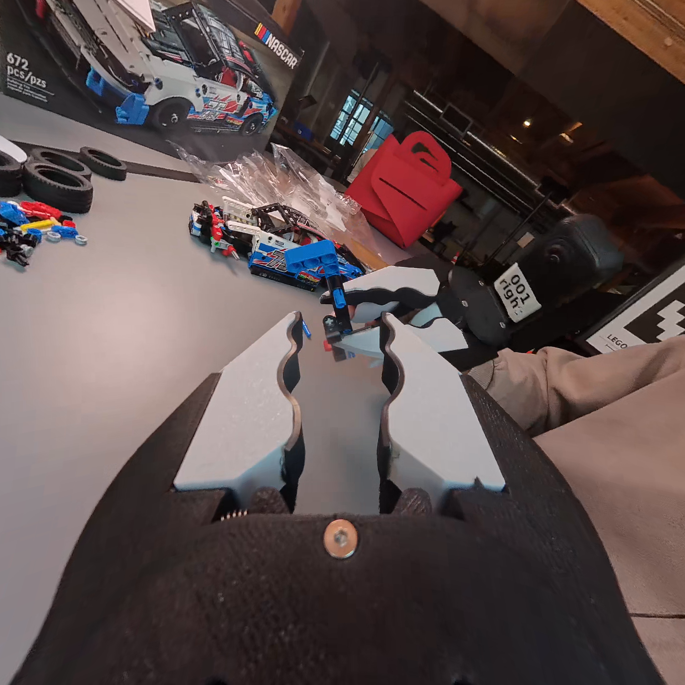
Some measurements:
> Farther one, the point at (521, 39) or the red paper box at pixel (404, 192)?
the point at (521, 39)
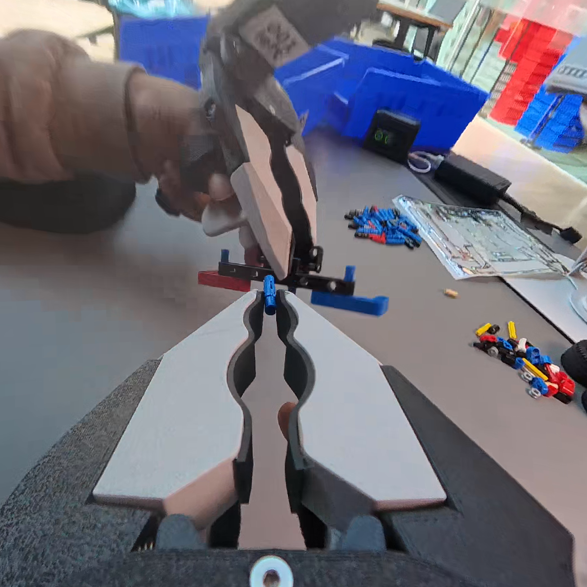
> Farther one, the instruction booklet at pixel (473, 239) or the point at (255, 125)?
the instruction booklet at pixel (473, 239)
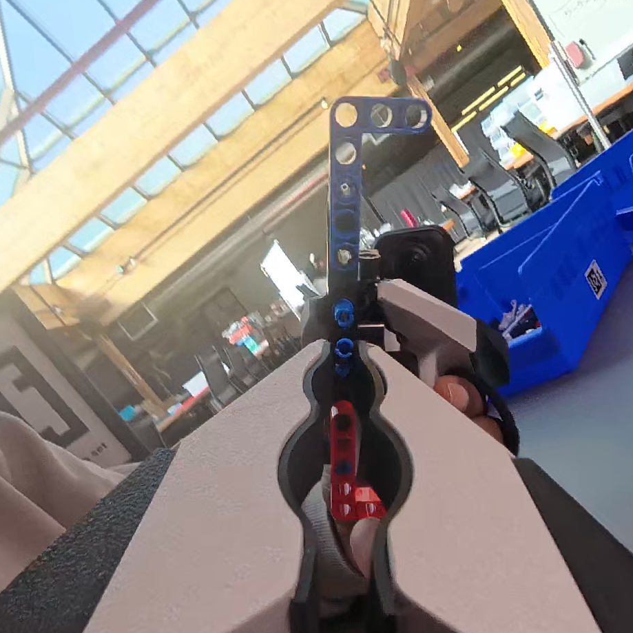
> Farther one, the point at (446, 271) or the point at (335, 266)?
the point at (446, 271)
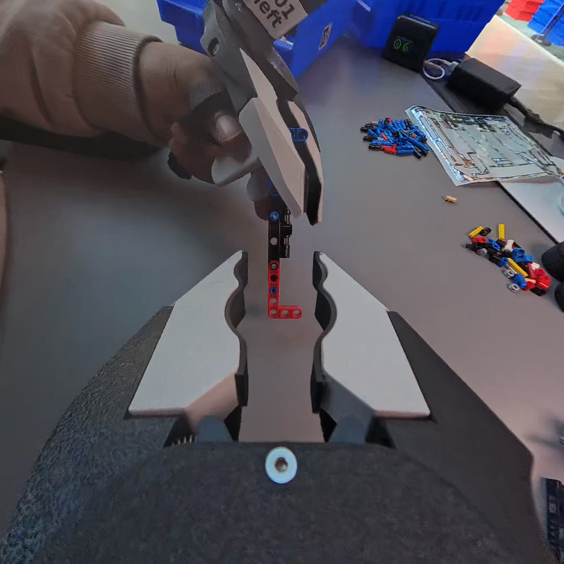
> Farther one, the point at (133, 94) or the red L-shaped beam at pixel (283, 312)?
the point at (133, 94)
